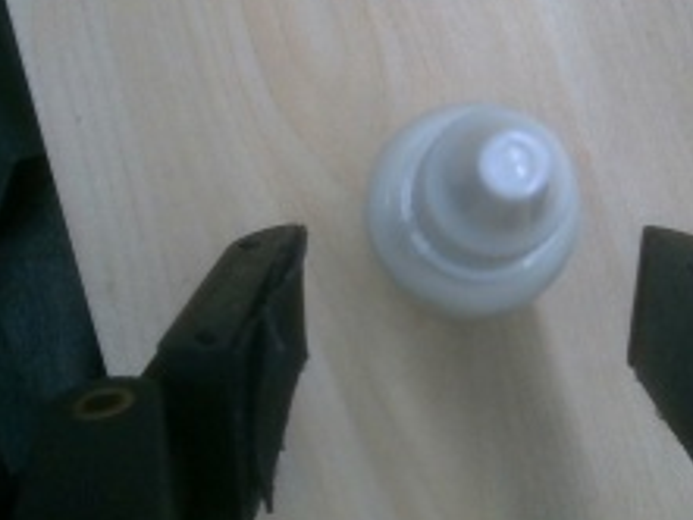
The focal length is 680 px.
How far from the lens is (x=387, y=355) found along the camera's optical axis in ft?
0.465

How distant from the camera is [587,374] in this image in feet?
0.454

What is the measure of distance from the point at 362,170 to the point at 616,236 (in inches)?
2.17

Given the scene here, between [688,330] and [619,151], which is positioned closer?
[688,330]

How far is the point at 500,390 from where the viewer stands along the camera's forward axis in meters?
0.140

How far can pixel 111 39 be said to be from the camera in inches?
5.85

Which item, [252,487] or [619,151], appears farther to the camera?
[619,151]

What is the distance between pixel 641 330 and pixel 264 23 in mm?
99

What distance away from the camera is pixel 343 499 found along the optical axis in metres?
0.142

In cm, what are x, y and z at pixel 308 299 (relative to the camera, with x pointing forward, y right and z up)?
(14.4, -0.7, -0.8)

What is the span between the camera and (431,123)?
0.462 ft

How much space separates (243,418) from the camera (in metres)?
0.073

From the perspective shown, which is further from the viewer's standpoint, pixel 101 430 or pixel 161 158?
pixel 161 158

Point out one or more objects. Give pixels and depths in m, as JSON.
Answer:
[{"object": "small white bottle", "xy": [475, 211], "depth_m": 0.134}]

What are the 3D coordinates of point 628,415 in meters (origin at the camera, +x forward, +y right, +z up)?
(0.137, 0.058, -0.032)

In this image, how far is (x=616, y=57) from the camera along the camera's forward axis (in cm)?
14.0

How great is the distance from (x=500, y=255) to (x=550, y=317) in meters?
0.017
